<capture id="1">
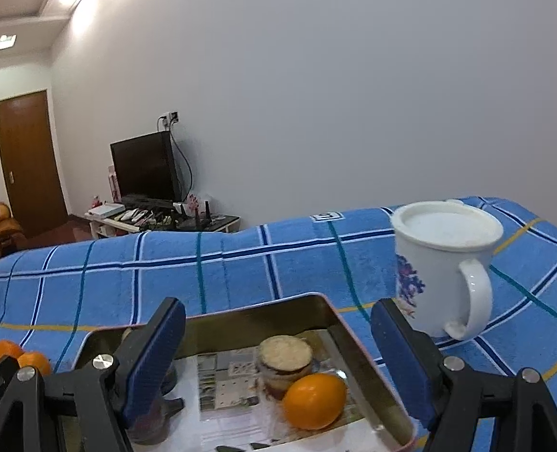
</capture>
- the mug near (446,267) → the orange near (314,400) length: 5.1 inches
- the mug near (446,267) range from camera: 7.4 inches
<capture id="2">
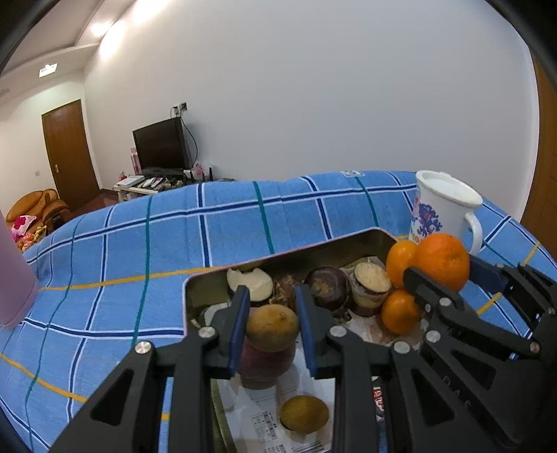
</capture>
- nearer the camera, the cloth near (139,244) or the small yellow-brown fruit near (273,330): the small yellow-brown fruit
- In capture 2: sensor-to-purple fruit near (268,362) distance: 4.2 inches
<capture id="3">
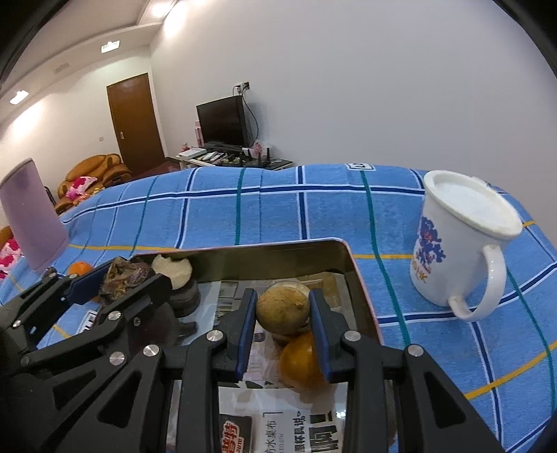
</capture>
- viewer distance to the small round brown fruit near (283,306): 4.2 inches
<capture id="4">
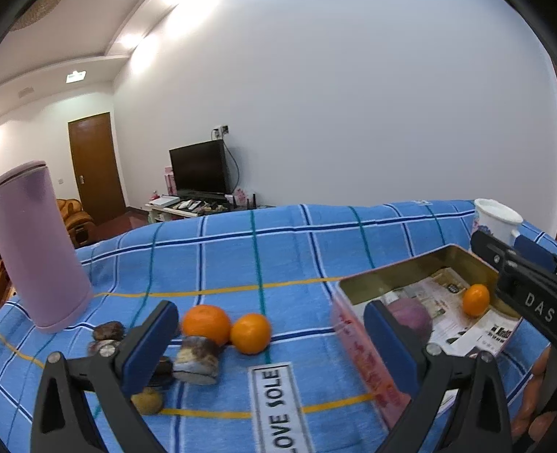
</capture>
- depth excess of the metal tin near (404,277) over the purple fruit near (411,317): 3.6 inches
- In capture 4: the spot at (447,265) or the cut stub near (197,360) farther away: the spot at (447,265)
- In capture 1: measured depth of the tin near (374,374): 5.9 inches
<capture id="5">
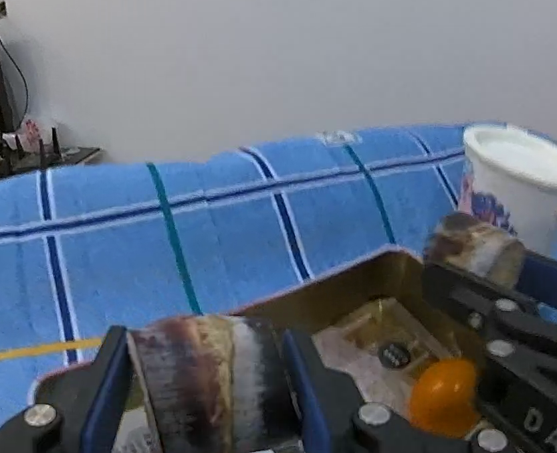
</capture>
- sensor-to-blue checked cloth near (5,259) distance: 8.4 inches
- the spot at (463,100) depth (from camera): 41.5 inches
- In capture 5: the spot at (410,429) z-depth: 2.9 inches
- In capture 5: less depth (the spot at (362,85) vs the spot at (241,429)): the spot at (241,429)
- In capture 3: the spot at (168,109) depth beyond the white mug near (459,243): 105.3 inches
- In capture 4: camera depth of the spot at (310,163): 54.7 inches
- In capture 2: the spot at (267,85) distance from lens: 41.1 inches
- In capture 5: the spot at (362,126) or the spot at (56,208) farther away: the spot at (362,126)
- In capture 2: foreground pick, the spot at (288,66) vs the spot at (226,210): the spot at (226,210)
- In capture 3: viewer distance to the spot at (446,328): 5.1 inches
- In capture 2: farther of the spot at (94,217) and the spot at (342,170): the spot at (342,170)
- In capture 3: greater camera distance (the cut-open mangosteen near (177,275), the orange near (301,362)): the cut-open mangosteen
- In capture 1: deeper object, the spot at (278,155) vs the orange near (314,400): the spot at (278,155)
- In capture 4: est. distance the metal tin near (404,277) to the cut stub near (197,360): 9.2 inches
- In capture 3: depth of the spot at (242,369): 2.7 inches
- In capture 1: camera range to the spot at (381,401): 5.8 inches
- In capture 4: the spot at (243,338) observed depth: 6.7 inches
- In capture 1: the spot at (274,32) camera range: 45.8 inches
